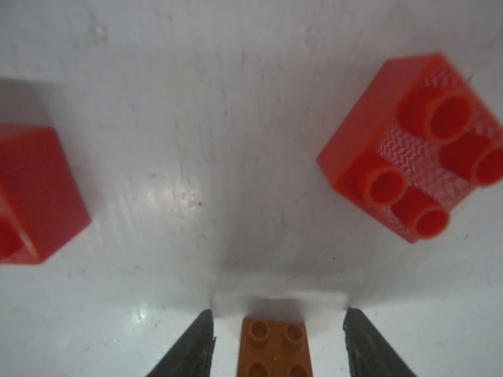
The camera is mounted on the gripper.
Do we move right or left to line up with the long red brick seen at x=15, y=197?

Left.

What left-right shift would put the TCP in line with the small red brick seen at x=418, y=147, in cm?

Right 3.3 centimetres.

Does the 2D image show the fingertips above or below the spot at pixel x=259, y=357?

Above.

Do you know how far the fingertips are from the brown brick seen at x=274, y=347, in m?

0.011 metres.

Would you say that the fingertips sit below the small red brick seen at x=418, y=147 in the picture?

Yes.

